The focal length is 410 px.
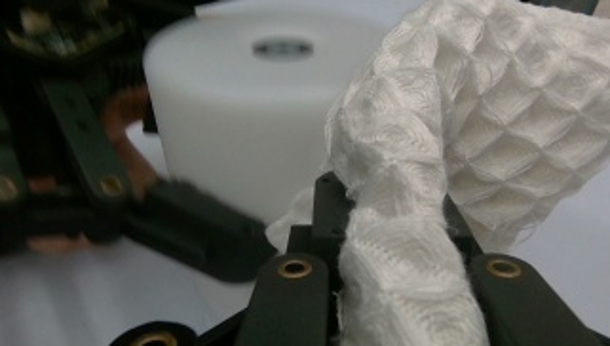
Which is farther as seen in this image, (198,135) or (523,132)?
(198,135)

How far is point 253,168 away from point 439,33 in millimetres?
66

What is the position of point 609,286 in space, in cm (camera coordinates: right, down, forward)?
(15.5, 5.8, 19.5)

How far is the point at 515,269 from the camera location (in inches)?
2.79

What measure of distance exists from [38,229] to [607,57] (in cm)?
17.7

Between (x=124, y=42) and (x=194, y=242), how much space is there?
0.295ft

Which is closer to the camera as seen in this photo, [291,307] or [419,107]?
[291,307]

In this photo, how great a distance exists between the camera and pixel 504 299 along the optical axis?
2.48 inches

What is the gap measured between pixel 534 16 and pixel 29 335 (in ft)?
0.797

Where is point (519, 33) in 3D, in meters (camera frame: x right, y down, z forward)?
(0.059, -0.038, 0.109)

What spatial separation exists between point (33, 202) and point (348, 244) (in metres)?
0.109

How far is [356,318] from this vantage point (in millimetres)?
66

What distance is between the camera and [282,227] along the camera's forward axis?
5.26 inches

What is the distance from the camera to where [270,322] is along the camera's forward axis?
0.199 feet

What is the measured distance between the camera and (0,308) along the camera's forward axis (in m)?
0.212

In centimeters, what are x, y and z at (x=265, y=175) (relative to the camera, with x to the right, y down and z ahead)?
(-1.2, 0.1, 13.0)

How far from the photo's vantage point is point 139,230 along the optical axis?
14.2 cm

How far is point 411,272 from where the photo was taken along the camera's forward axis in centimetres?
6.5

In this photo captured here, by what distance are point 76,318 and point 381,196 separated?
0.188m

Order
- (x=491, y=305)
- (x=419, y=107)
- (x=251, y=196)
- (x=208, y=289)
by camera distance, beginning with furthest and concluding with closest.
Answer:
1. (x=208, y=289)
2. (x=251, y=196)
3. (x=419, y=107)
4. (x=491, y=305)

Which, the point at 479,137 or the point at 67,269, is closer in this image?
the point at 479,137

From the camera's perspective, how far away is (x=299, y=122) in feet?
0.376

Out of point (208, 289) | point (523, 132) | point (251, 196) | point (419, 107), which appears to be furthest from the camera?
point (208, 289)
